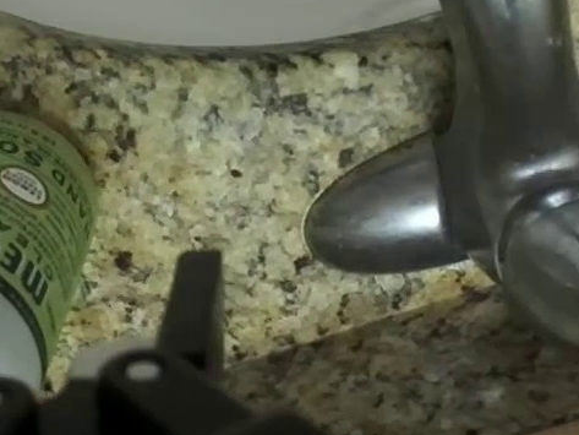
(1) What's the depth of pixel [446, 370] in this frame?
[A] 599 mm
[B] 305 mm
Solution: [B]
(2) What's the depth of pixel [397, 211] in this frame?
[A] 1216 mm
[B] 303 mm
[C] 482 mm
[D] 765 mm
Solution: [B]
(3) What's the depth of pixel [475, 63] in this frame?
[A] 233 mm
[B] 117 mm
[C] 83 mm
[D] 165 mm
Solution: [A]
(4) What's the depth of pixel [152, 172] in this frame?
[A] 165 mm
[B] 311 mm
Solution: [B]
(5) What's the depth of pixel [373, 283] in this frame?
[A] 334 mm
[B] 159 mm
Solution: [A]
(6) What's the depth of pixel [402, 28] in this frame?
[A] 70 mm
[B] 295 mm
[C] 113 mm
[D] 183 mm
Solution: [B]
